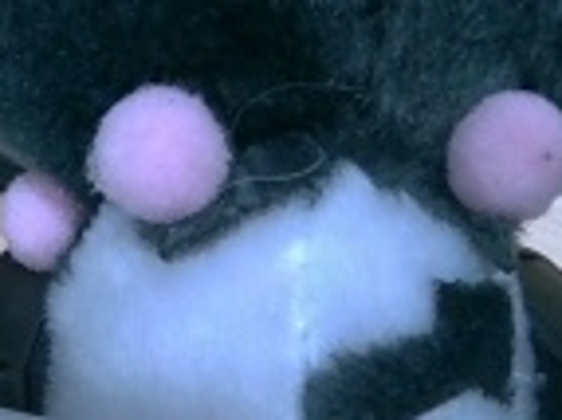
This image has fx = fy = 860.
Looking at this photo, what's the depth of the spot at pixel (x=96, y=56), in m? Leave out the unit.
0.070

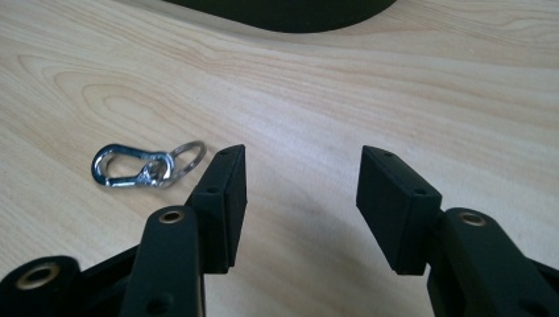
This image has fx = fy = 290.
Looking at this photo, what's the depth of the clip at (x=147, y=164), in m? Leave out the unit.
0.142

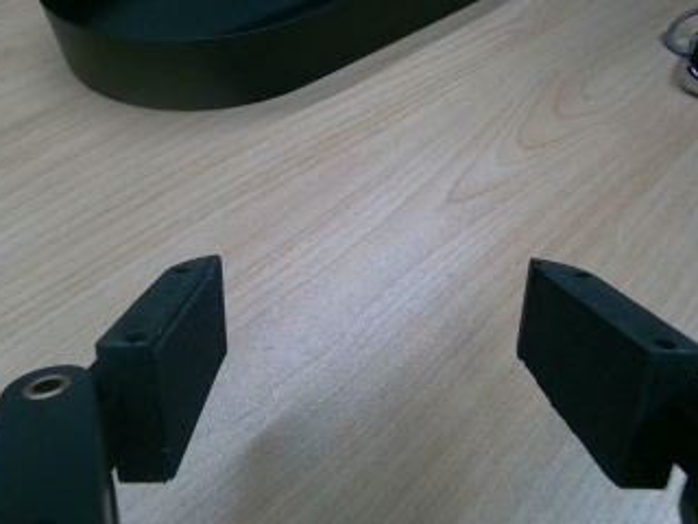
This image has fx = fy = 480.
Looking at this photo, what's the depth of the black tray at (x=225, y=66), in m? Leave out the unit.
0.190

